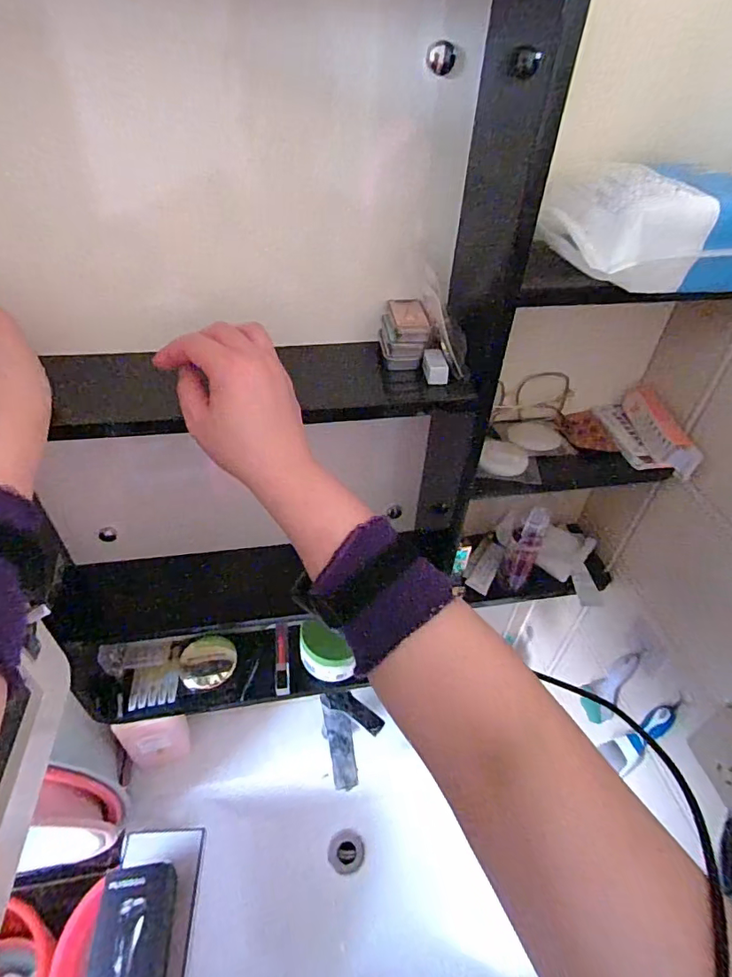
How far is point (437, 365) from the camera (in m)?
0.416
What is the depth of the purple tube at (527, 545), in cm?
58.4
